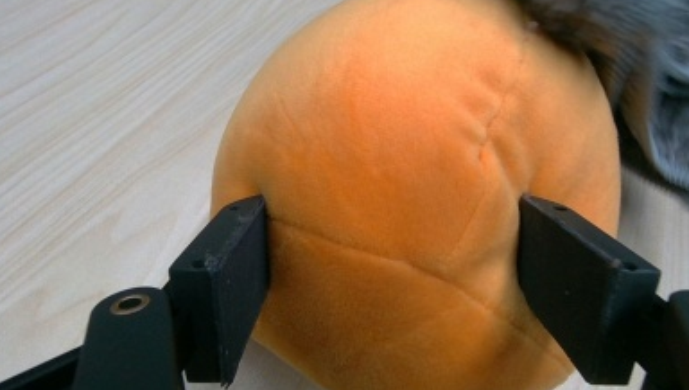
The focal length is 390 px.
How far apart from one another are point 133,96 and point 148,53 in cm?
4.0

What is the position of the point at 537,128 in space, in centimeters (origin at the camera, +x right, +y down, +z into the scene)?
(4.4, -1.5, 8.6)

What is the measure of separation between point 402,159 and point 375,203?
11 mm

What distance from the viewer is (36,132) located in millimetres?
204

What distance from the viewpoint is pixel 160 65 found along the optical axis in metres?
0.237

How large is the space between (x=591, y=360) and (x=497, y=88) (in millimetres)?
56

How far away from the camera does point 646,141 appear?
0.130 metres

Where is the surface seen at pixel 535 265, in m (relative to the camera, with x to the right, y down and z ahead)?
(0.040, 0.015, 0.081)

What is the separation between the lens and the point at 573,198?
0.091m

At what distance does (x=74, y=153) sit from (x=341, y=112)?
175 mm

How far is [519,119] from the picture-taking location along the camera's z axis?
3.33 inches

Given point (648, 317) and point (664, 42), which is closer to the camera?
point (648, 317)

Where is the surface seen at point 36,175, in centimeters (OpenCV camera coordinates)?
(-14.6, -0.9, 18.8)

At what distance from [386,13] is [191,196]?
13.0 centimetres

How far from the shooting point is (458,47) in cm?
8.5

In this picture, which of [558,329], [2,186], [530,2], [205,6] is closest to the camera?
[558,329]

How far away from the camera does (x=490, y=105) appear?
0.272ft

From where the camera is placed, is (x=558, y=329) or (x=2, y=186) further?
(x=2, y=186)

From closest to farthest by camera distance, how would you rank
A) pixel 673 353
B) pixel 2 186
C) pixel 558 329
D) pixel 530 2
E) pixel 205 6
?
pixel 673 353 → pixel 558 329 → pixel 530 2 → pixel 2 186 → pixel 205 6

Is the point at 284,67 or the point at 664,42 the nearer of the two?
the point at 284,67

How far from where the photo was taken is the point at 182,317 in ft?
0.210

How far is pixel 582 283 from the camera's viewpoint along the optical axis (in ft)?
0.222

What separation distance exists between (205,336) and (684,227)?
0.216 m
